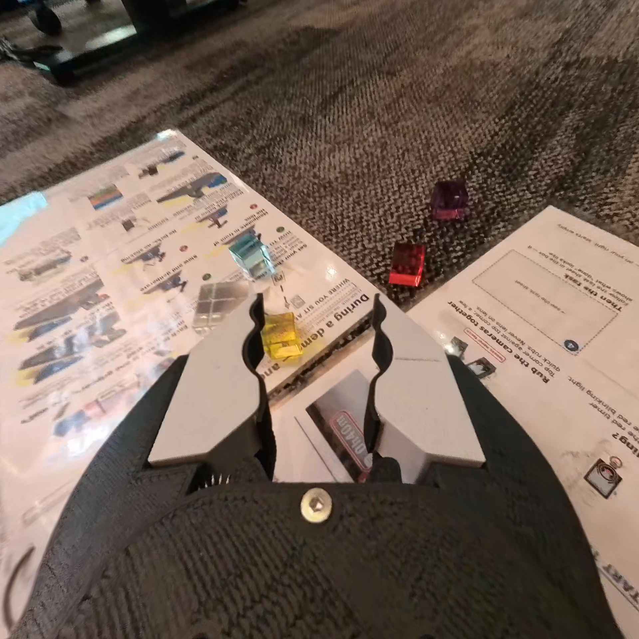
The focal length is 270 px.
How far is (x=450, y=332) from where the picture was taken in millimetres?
200

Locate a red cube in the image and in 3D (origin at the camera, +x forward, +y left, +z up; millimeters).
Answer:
(408, 264), at (221, -73, 45)

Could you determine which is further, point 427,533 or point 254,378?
point 254,378

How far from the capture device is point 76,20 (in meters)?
0.897

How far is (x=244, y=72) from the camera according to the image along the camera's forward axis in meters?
0.503

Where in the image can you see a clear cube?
[218, 304]

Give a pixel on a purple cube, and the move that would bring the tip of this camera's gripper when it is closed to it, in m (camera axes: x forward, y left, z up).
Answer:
(449,200), offset (0.092, -0.120, 0.095)

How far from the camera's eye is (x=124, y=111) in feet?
1.547

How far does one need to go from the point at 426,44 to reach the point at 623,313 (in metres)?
0.566

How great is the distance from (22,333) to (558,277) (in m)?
0.464

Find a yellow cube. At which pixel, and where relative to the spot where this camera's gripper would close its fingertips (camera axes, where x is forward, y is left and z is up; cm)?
(280,337), offset (3.7, 2.7, -2.6)

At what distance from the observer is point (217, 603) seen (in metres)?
0.040

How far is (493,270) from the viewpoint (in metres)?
0.223

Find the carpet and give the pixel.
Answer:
[345,121]

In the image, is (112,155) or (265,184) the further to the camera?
(112,155)

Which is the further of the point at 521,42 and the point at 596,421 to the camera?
the point at 521,42

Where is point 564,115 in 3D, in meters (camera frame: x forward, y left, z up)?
(0.324, -0.296, 0.246)

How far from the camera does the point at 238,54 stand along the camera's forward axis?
557mm

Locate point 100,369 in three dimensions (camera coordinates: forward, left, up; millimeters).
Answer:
(216, 176, -40)

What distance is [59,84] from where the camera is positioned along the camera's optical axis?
0.573m

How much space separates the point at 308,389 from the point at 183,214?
0.829 feet

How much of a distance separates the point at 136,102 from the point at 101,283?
1.428ft

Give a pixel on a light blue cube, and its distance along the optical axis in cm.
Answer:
[250,261], 23.6 cm
